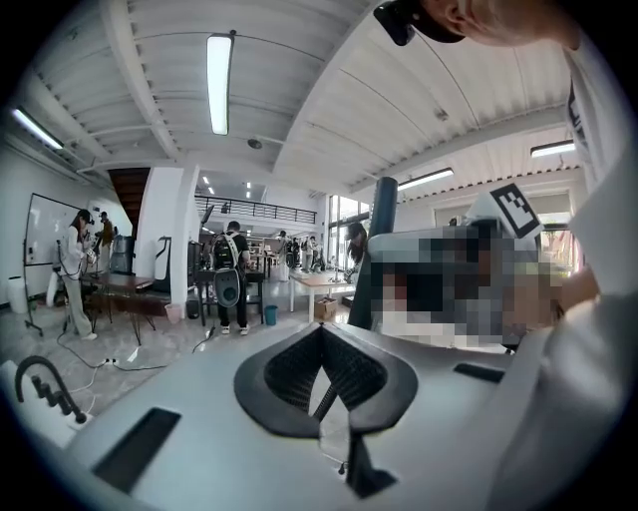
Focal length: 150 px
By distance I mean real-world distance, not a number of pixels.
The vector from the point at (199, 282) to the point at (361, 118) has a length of 3.0m.
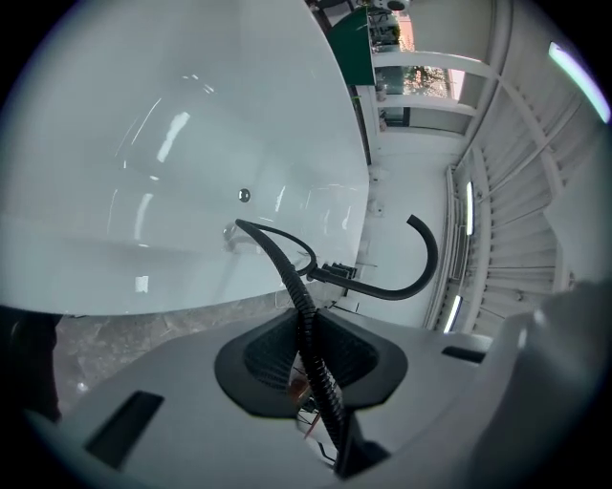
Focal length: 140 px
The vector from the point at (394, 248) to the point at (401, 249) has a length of 0.2m.
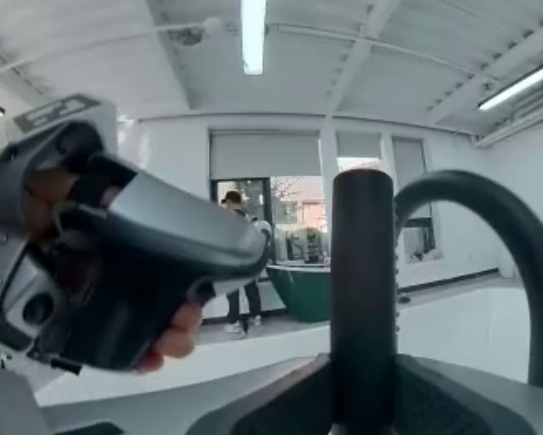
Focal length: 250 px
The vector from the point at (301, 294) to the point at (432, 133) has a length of 3.3m.
